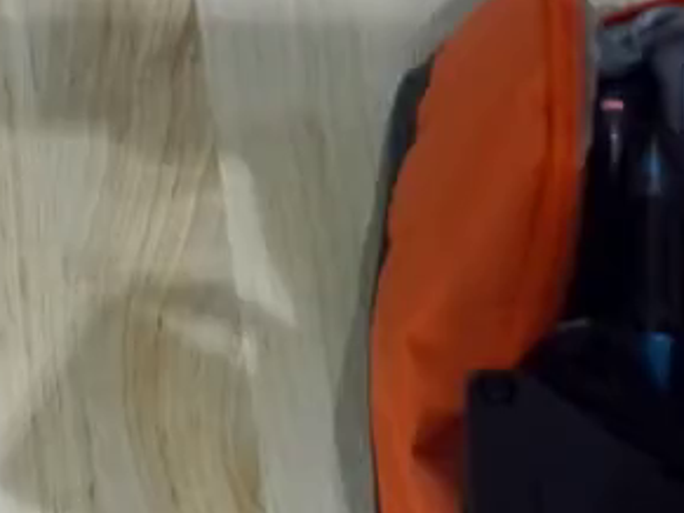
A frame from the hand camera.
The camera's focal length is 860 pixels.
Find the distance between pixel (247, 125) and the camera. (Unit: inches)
10.0 inches
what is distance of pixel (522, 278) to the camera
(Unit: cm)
17.9 centimeters
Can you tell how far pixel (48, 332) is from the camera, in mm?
251 millimeters
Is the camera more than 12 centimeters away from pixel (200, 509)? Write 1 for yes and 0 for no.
1
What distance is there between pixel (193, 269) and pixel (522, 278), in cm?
11.0 centimeters
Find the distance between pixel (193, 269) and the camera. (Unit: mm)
253 millimeters
